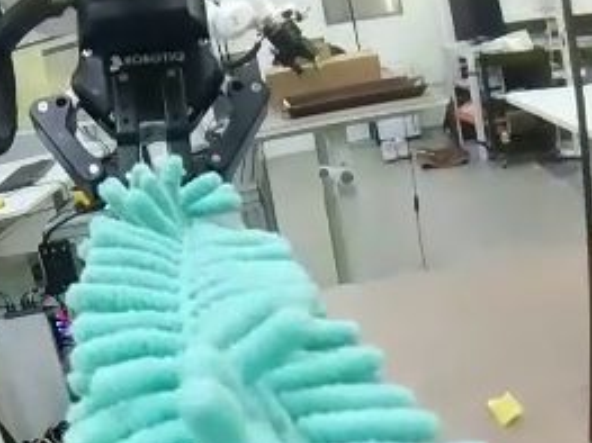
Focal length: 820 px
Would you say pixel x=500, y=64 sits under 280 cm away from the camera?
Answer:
No.
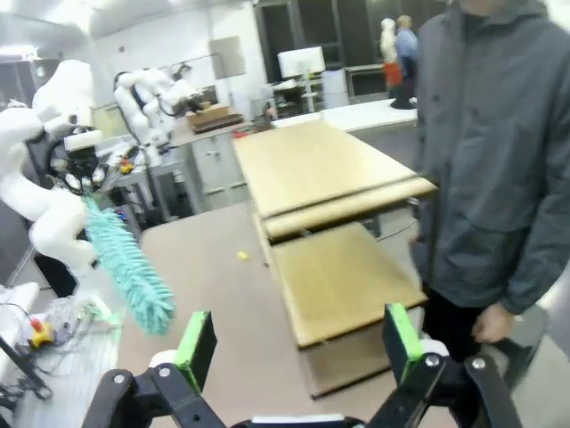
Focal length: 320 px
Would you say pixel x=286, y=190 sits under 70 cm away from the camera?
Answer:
Yes.
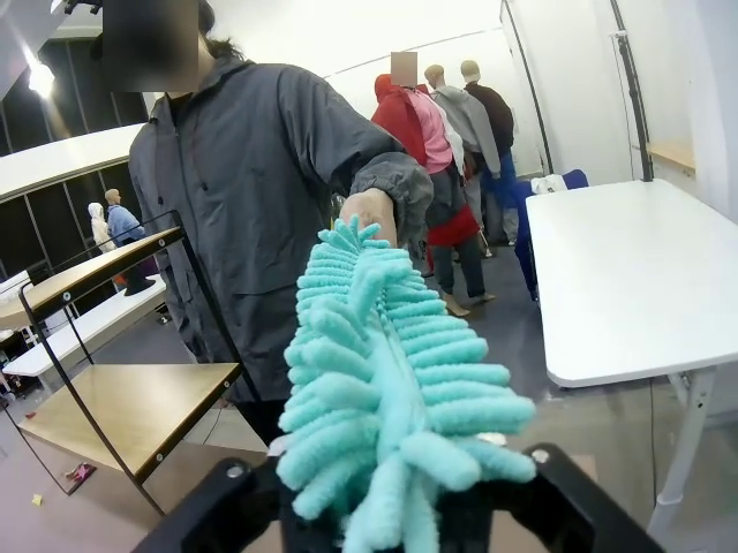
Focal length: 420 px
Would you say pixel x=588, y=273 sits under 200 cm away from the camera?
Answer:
Yes.
